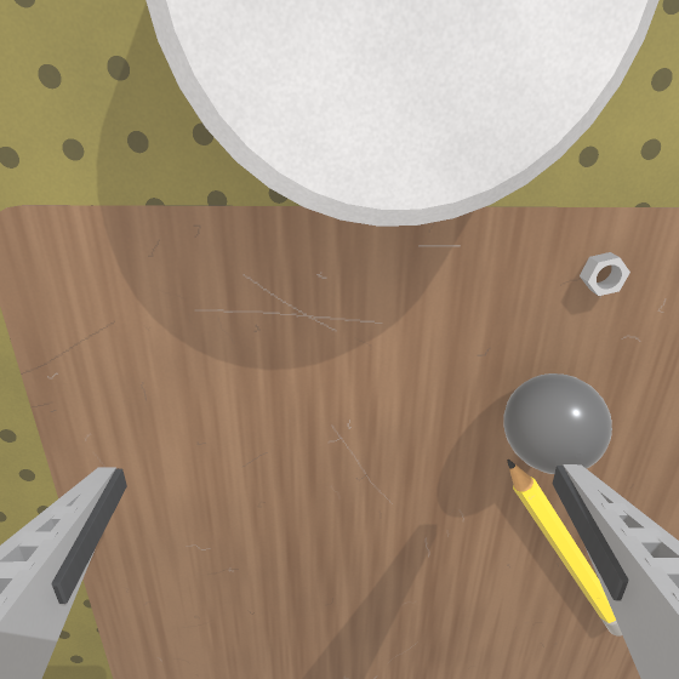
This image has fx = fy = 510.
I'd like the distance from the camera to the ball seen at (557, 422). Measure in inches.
5.1 in.

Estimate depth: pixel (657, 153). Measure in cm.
12.6 cm.

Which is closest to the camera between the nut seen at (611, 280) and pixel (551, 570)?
The nut seen at (611, 280).

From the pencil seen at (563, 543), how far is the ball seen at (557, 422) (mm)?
69 mm.

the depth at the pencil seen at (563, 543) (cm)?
17.5 cm.

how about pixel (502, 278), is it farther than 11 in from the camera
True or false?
False.

